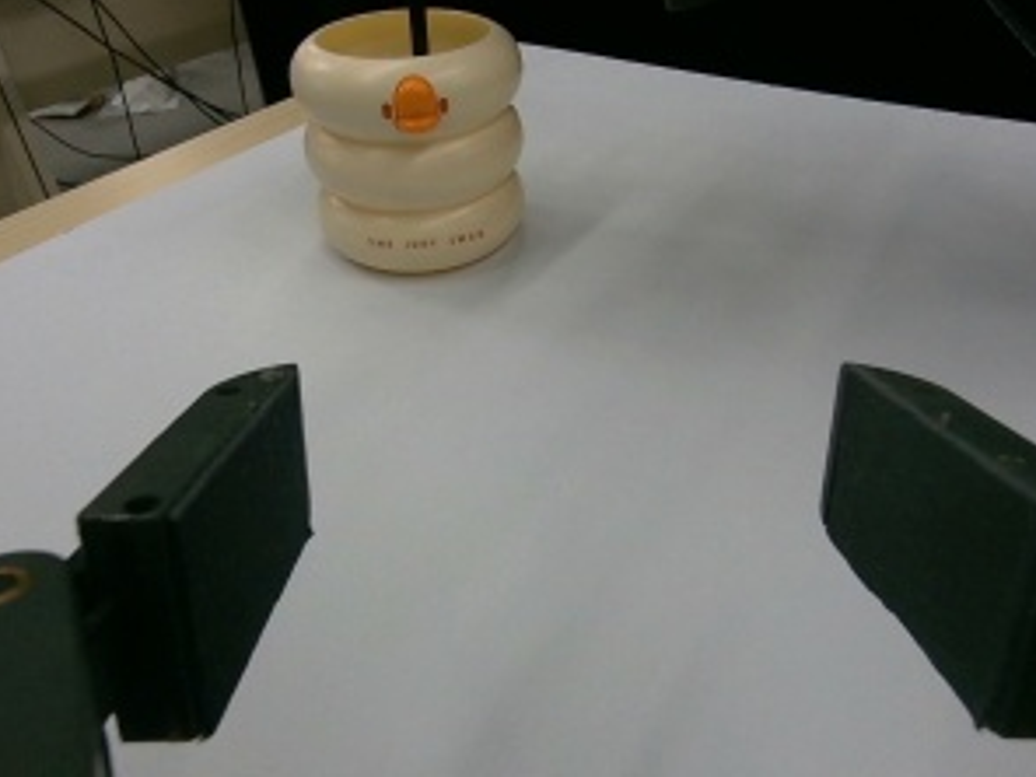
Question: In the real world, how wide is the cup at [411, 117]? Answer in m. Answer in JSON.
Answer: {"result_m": 0.097}

